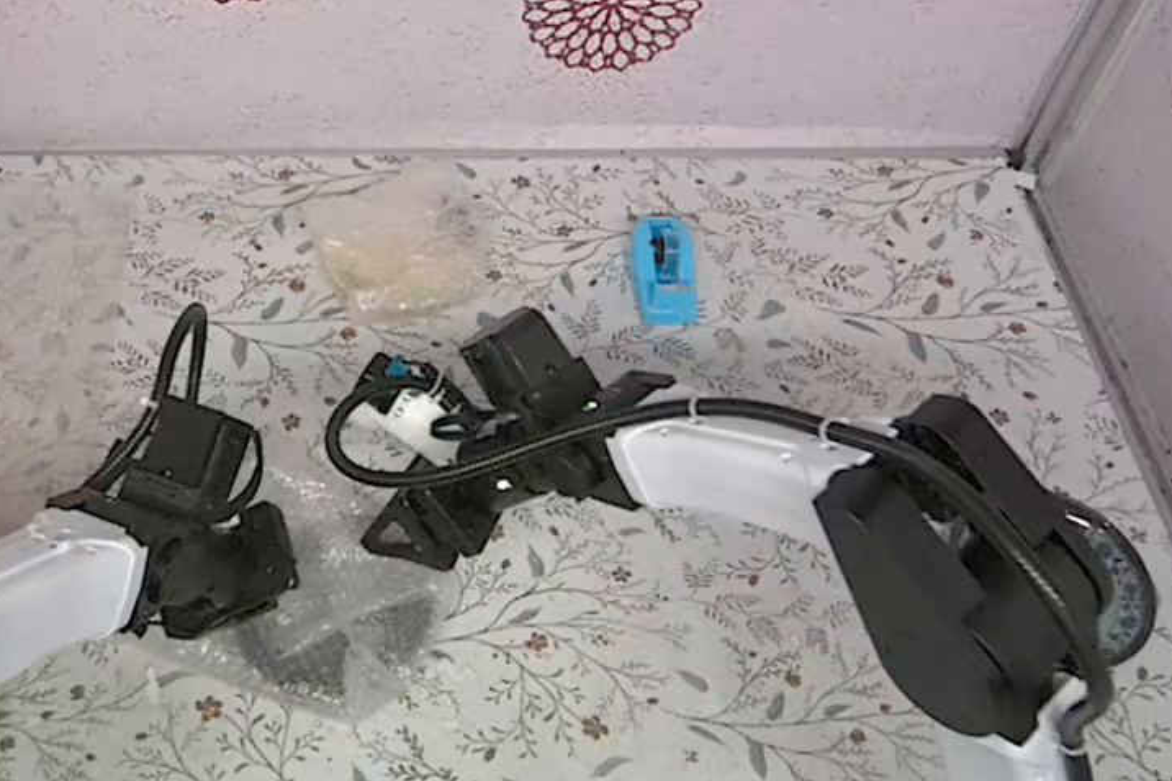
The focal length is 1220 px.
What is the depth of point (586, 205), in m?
1.210
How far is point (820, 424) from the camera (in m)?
0.591
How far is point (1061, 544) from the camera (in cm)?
55.1
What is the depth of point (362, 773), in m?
0.858
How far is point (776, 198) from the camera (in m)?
1.212
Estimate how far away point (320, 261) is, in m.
1.145
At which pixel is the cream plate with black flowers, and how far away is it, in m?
(395, 239), 1.117 m
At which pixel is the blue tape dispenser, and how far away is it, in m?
(667, 254), 1.107 m
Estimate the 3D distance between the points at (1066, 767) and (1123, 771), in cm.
36.1
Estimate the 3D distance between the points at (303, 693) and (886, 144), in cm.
83.8
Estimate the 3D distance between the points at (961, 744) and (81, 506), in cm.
47.0
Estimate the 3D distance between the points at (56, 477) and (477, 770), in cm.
41.0
